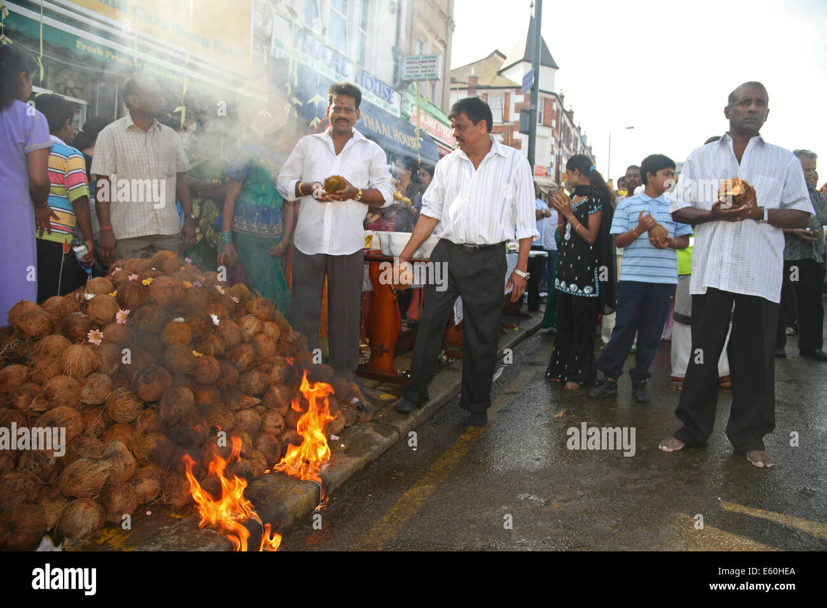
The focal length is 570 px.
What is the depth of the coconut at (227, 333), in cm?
322.7
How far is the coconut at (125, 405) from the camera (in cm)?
269.9
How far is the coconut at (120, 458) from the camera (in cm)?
254.9
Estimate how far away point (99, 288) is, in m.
3.104
